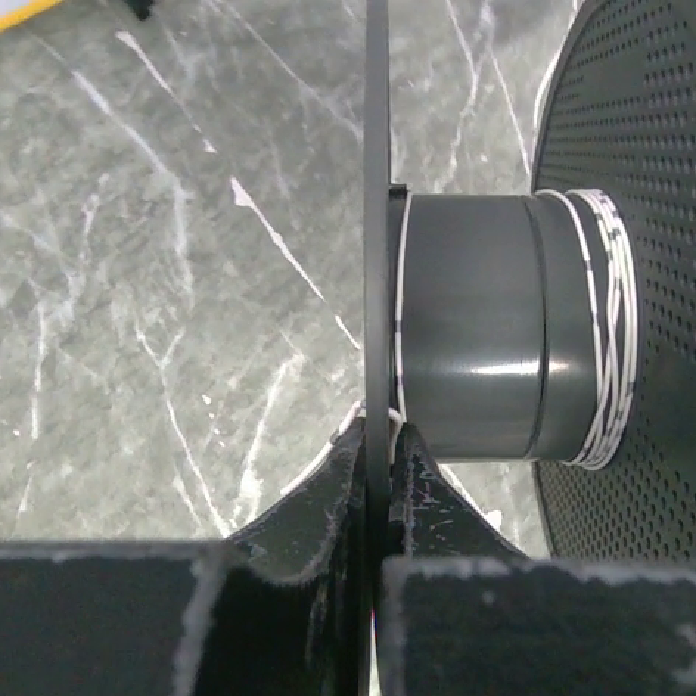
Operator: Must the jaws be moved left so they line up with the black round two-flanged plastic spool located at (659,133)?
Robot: no
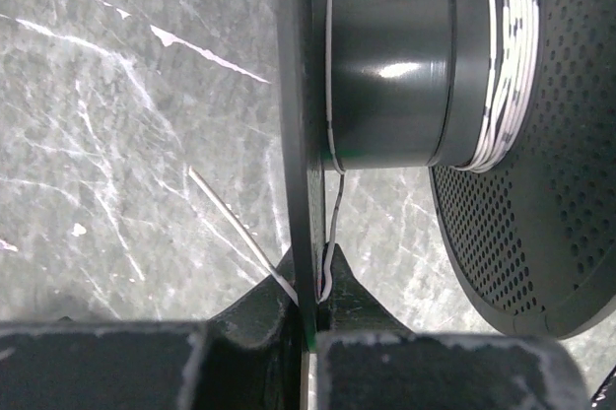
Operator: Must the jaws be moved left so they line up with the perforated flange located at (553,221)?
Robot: no
